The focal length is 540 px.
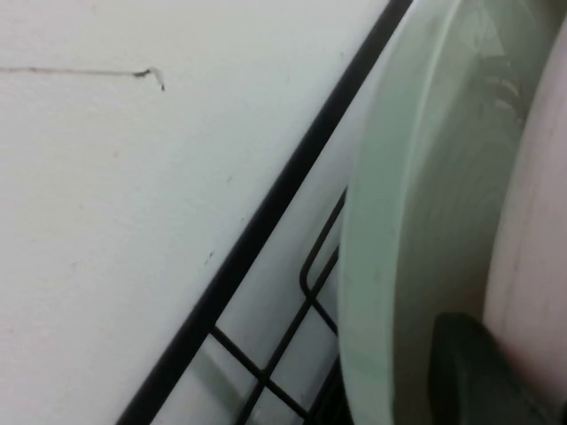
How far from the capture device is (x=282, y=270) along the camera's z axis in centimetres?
26.1

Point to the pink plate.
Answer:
(540, 222)

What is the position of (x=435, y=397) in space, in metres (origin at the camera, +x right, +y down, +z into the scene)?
(0.031, 0.037, 0.111)

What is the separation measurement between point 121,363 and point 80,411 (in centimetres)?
2.0

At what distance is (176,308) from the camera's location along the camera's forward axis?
0.692ft

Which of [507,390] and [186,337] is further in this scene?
[186,337]

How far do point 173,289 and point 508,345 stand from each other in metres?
0.137

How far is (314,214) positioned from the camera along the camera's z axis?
0.271m

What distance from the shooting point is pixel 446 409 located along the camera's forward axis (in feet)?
0.331

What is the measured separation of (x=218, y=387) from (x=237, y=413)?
0.076 feet

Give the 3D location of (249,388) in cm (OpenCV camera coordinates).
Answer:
(-1.7, 8.3, 26.2)

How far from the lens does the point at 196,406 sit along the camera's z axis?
0.236 metres

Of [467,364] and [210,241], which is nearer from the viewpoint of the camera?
[467,364]

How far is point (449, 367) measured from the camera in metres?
0.099

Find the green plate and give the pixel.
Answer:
(416, 177)

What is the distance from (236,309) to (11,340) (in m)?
0.099

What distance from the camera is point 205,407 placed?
9.48 inches

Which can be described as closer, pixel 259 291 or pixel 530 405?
pixel 530 405

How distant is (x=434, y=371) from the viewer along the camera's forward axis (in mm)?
113
